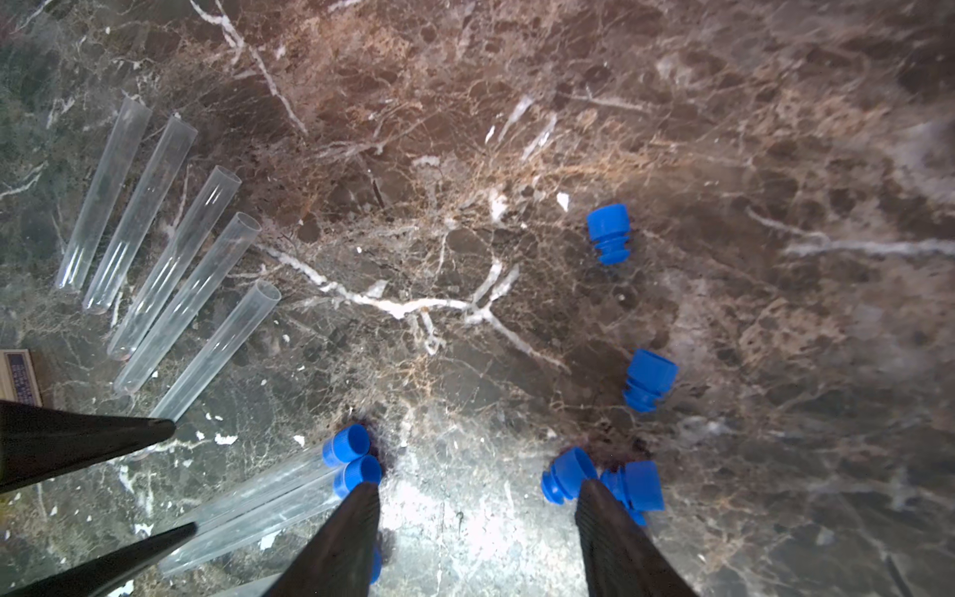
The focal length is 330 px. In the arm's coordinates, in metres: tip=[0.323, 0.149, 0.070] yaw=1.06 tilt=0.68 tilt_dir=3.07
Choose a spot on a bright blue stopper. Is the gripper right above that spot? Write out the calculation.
Bright blue stopper: pixel (572, 469)
Where the gripper would land: (516, 448)
Error right in the picture: about 0.025 m
Error up in the picture: about -0.002 m
Picture right, in the arm's axes = (cos(yaw), sin(yaw)) = (cos(1.06), sin(1.06)) = (0.489, 0.872)
Picture up, in the arm's axes = (-sin(yaw), cos(yaw)) = (-0.872, 0.489)
Move = error right * picture right + error up * picture up = 0.025 * (0.489, 0.872) + (-0.002) * (-0.872, 0.489) = (0.014, 0.021) m
Goal = tip + move = (0.323, 0.149) + (0.014, 0.021) = (0.337, 0.170) m
Length of the move = sqrt(0.014^2 + 0.021^2) = 0.025 m
Lined up (within 0.02 m)? 0.025 >= 0.02, so no
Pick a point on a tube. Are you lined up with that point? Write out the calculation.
Tube: pixel (177, 138)
Where the gripper would land: (516, 448)
Error right in the picture: about -0.242 m
Error up in the picture: about 0.181 m
Picture right, in the arm's axes = (cos(yaw), sin(yaw)) = (cos(1.06), sin(1.06)) = (0.489, 0.872)
Picture up, in the arm's axes = (-sin(yaw), cos(yaw)) = (-0.872, 0.489)
Move = error right * picture right + error up * picture up = -0.242 * (0.489, 0.872) + 0.181 * (-0.872, 0.489) = (-0.276, -0.123) m
Goal = tip + move = (0.323, 0.149) + (-0.276, -0.123) = (0.047, 0.026) m
Length of the move = sqrt((-0.276)^2 + (-0.123)^2) = 0.302 m
Lined up (within 0.02 m)? 0.302 >= 0.02, so no
